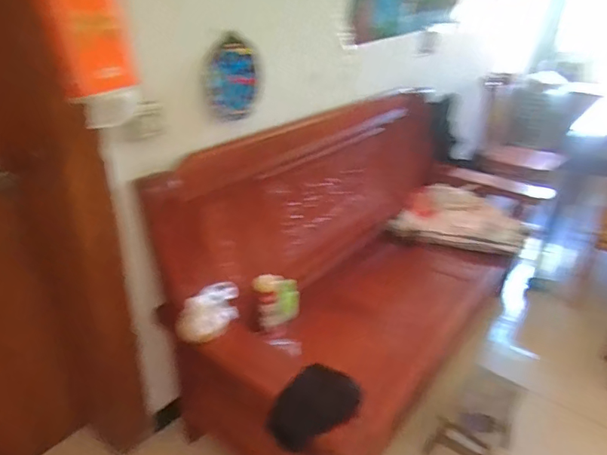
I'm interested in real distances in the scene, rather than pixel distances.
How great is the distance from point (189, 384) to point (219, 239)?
1.700 ft

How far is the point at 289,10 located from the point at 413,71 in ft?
3.145

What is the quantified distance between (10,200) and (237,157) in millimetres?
672

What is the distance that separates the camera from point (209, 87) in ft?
4.194

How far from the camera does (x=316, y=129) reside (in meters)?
1.768

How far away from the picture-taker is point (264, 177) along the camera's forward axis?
157.5 centimetres

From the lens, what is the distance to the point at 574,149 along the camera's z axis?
8.369 ft

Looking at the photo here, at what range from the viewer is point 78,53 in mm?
895

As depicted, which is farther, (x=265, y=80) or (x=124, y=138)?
(x=265, y=80)

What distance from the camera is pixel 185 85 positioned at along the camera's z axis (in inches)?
46.03

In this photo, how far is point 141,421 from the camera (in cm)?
153.5

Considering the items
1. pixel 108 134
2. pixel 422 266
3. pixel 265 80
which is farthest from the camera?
pixel 422 266

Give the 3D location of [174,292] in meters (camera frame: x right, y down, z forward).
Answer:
(-0.383, 0.194, 1.308)

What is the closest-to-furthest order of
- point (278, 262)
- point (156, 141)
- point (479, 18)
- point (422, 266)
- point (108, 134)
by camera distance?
point (108, 134) < point (156, 141) < point (278, 262) < point (422, 266) < point (479, 18)

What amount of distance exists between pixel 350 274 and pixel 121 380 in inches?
38.36

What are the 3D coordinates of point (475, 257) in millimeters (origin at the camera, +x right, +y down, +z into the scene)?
(734, 128, 2011)

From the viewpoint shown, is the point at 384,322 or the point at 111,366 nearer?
the point at 111,366

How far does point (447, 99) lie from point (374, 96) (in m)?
0.529

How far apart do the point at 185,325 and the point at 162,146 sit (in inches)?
19.09

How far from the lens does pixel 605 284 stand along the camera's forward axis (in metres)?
2.275

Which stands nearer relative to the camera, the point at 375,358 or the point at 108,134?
the point at 108,134

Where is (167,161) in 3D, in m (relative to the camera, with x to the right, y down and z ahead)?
(-0.376, -0.183, 1.218)

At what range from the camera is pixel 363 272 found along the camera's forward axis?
1937 mm
